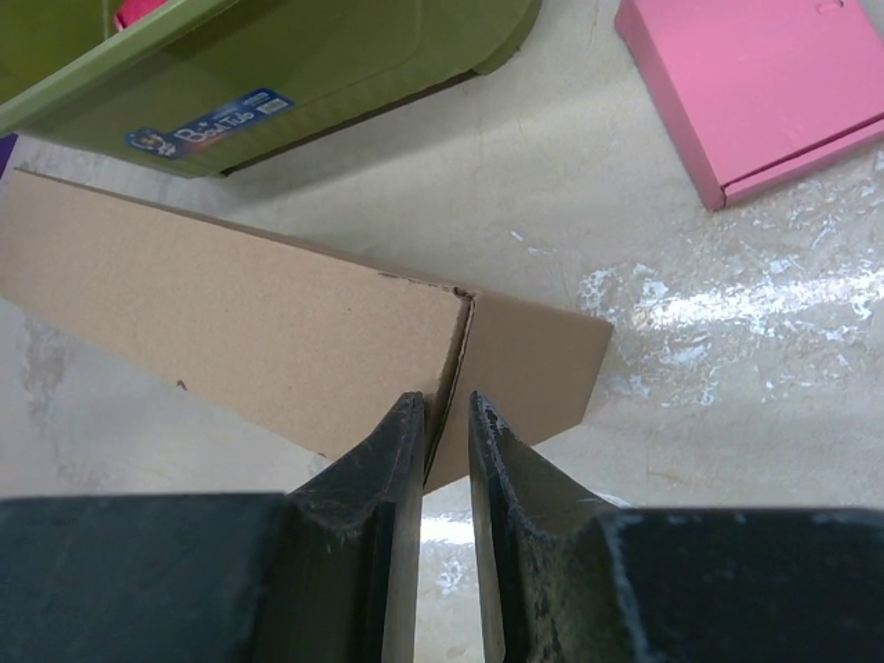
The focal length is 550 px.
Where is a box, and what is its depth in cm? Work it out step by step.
Position in the image: (305, 339)
Edge pixels: (263, 426), (310, 247)
Apparent size = sqrt((310 - 263)^2 + (426 - 247)^2) = 185 px
Physical size ≈ 5.9 cm
Distance from the camera = focal length * physical size / apparent size = 550 * 5.9 / 185 = 17.5 cm
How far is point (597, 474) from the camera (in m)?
0.305
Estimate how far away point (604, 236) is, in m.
0.310
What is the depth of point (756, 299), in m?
0.274
